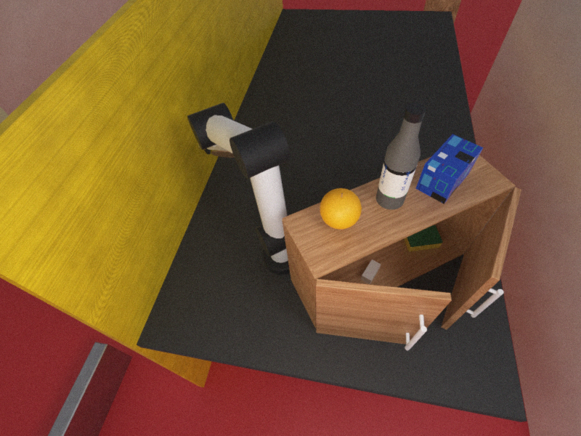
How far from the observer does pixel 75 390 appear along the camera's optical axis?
121.7cm

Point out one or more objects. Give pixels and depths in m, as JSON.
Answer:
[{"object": "bottle", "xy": [401, 160], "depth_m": 0.586}, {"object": "sponge", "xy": [424, 240], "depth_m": 0.953}, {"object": "box", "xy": [448, 168], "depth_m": 0.651}, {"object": "block", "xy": [370, 272], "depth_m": 0.914}]

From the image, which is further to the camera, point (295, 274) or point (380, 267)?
point (380, 267)

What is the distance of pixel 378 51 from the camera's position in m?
1.619

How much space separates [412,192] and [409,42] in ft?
4.194

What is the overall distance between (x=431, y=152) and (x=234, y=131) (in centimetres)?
82.1

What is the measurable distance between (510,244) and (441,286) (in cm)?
88.0

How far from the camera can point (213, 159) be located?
1.228m

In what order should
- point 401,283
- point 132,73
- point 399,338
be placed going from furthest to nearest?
point 401,283
point 399,338
point 132,73

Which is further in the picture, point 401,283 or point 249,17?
point 249,17

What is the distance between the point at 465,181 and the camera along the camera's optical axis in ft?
2.397

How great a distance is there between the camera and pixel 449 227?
3.183 feet

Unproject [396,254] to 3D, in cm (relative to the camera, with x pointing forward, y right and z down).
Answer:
(96.9, 31.0, 10.8)

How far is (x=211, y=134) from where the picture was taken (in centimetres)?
74.8

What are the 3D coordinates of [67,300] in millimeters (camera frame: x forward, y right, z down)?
(632, -426, 158)

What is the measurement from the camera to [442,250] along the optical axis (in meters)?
0.967

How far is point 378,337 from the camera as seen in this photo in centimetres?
81.4

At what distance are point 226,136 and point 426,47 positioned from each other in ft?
4.531
